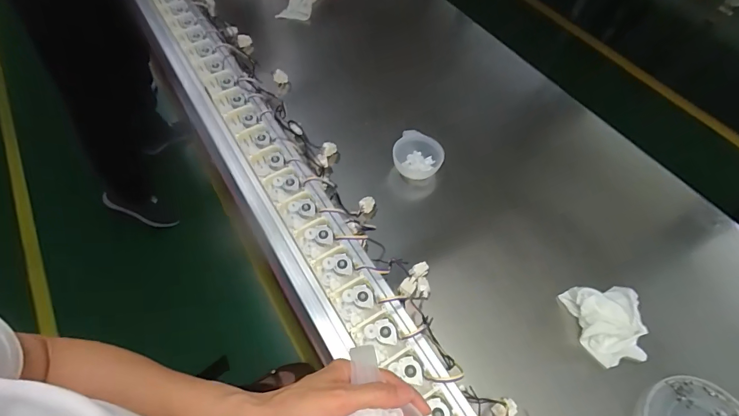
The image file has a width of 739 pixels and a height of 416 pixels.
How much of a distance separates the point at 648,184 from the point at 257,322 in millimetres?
1304

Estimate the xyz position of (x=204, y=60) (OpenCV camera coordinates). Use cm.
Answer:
(-29.9, -26.7, 67.9)

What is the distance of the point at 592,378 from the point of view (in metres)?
0.589

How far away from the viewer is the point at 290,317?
1419 millimetres

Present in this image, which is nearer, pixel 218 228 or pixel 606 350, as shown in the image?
pixel 606 350

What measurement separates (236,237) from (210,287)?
22.0cm

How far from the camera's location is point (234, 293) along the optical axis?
4.904 feet

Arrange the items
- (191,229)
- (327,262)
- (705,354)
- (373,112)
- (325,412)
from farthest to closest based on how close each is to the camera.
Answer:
(373,112), (191,229), (705,354), (327,262), (325,412)

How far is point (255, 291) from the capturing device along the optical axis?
58.87 inches

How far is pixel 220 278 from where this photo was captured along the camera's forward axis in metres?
1.507

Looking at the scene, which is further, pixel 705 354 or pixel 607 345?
pixel 705 354

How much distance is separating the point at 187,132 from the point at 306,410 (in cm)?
152.1

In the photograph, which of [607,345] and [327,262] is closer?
[327,262]

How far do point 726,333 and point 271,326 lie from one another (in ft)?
4.273

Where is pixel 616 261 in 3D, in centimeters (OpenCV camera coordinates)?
(54.0, 11.7, 82.1)

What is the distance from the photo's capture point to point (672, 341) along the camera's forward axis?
2.600 ft

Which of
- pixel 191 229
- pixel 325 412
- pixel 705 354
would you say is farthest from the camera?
pixel 191 229

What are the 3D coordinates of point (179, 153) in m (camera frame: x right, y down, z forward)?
(-0.794, -0.229, 1.570)

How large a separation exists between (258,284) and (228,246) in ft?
0.672

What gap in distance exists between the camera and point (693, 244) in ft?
2.507

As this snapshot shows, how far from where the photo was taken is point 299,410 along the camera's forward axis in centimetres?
28.1

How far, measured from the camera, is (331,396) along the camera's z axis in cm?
28.8

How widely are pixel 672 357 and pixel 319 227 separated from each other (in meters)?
0.814
